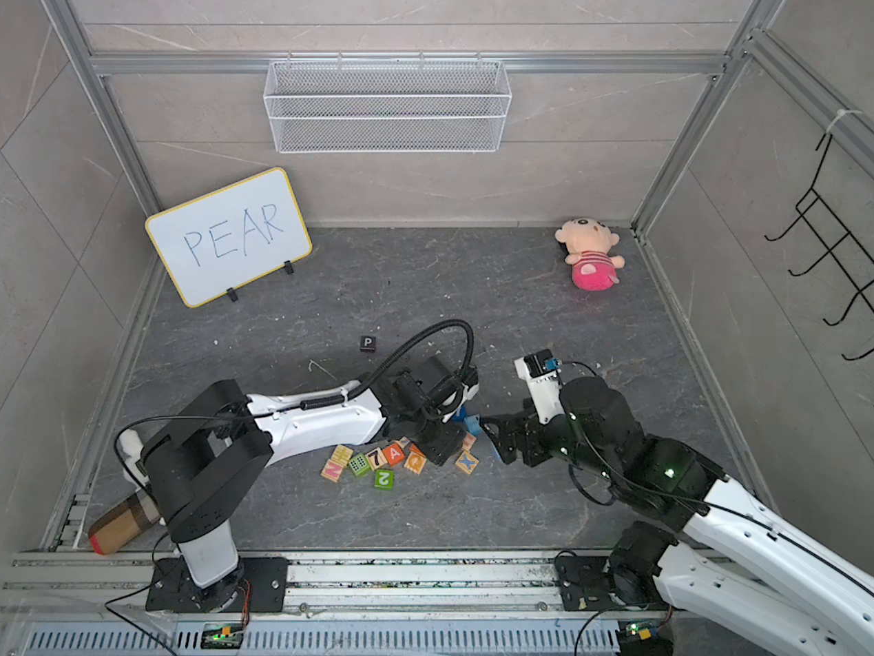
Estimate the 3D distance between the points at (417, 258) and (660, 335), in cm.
53.8
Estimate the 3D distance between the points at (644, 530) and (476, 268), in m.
0.607
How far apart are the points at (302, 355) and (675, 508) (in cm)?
67.8
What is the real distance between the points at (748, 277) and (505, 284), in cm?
45.0
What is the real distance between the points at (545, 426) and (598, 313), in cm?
49.6
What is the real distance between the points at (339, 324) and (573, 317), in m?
0.498
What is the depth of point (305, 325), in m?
1.053
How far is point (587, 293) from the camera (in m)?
1.106
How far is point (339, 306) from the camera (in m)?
1.089
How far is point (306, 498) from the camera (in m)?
0.834
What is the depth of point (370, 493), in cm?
83.8
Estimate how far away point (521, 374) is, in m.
0.698
